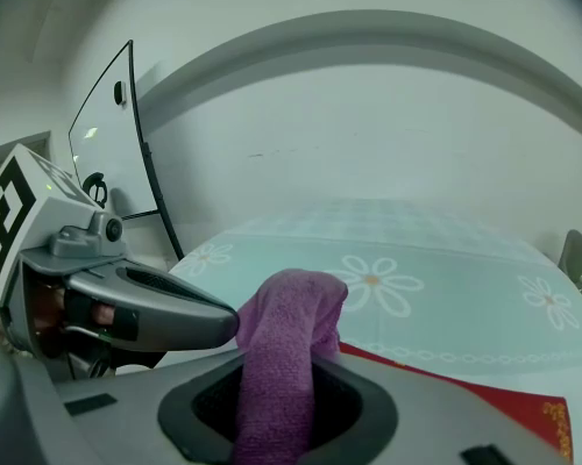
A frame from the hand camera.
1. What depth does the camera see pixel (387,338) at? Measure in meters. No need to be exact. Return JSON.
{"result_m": 0.16}
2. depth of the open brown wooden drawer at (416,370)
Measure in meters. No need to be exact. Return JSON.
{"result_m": null}
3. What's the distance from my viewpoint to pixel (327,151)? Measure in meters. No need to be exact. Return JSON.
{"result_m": 0.70}
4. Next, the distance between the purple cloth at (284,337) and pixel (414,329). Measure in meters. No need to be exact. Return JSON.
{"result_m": 0.18}
